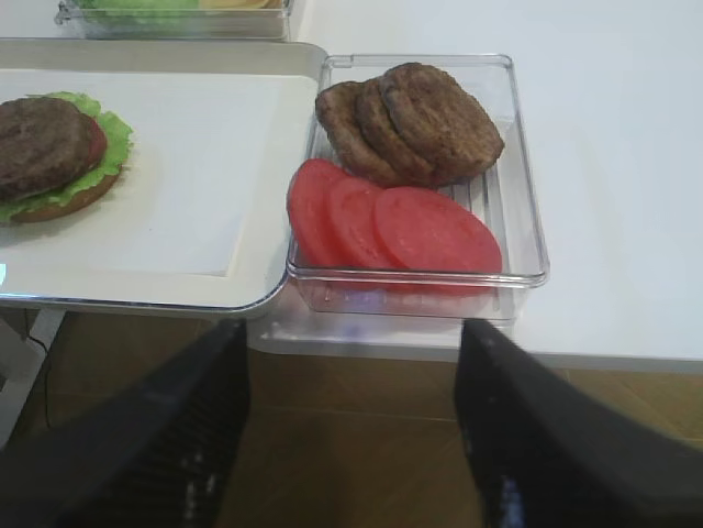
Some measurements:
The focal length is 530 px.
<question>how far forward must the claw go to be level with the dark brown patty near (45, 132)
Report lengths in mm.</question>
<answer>About 250mm, forward only.</answer>
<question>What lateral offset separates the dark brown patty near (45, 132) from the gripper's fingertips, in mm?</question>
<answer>Should be 198mm to the left.</answer>
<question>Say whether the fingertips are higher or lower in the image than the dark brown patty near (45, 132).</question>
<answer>In the image, the fingertips appear lower than the dark brown patty near (45, 132).</answer>
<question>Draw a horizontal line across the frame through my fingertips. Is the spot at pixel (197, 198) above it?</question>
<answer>Yes.</answer>
